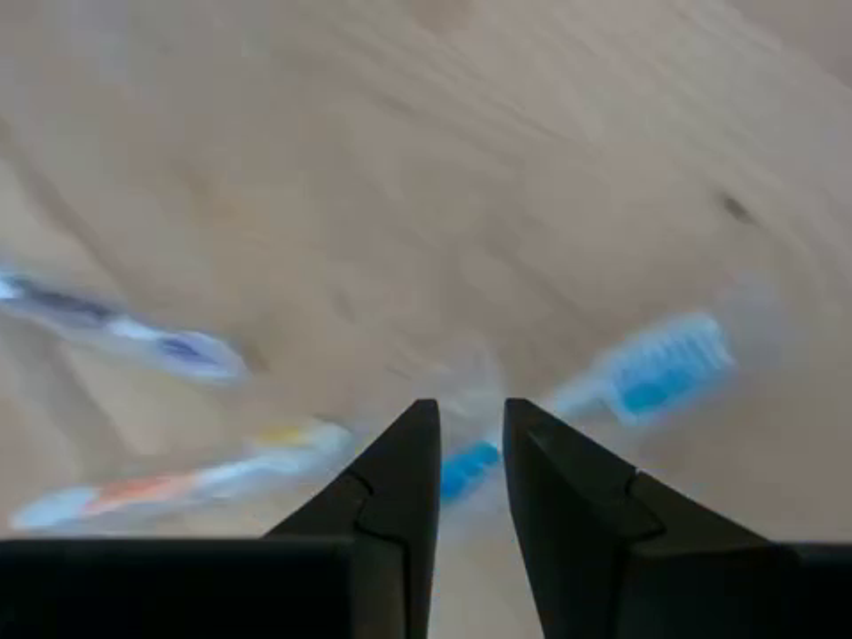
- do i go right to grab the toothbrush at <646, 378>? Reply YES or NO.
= YES
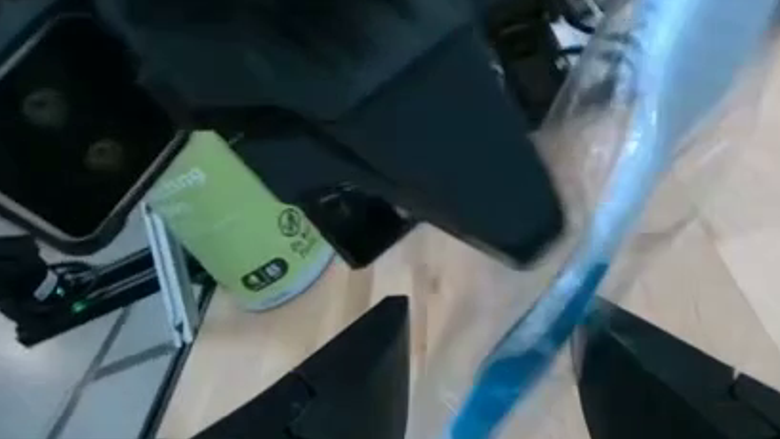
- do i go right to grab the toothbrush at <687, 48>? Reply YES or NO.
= YES
